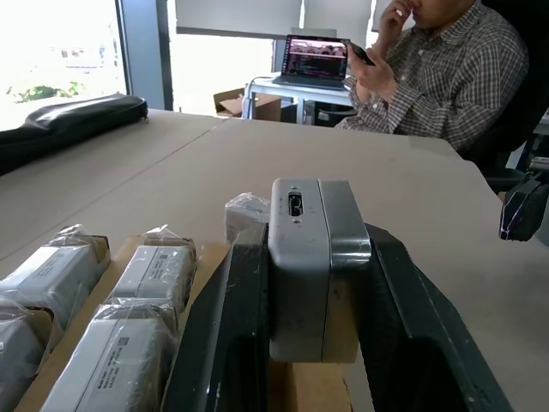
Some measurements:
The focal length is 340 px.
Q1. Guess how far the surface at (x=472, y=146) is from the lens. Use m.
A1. 0.807

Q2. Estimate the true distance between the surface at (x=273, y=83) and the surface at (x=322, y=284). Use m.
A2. 1.369

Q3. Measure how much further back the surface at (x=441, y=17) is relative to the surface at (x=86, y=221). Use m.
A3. 0.571

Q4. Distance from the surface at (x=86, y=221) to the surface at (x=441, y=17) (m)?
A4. 0.950

